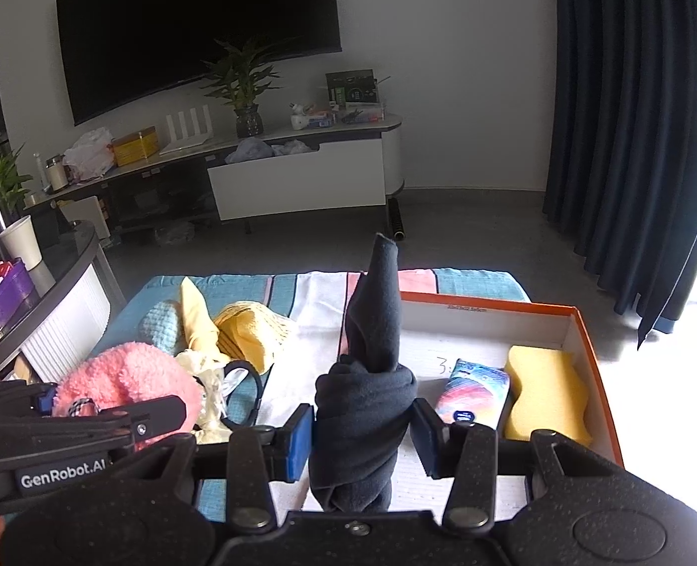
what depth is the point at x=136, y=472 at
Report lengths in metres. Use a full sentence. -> From where the picture was taken, the point at x=136, y=472 is about 0.066 metres away.
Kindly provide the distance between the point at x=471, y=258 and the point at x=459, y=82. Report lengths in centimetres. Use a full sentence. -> The distance from the point at x=471, y=258 to the point at x=459, y=82 is 74.7 centimetres.
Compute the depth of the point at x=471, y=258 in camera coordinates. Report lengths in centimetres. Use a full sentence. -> The distance from the camera to the point at x=471, y=258 is 124.3 centimetres.
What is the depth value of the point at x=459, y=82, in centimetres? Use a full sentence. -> The point at x=459, y=82 has a depth from the camera of 131.9 centimetres.
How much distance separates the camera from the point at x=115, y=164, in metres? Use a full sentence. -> Measured from the camera, the point at x=115, y=164 is 1.402 metres away.
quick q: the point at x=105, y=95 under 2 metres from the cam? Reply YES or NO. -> YES
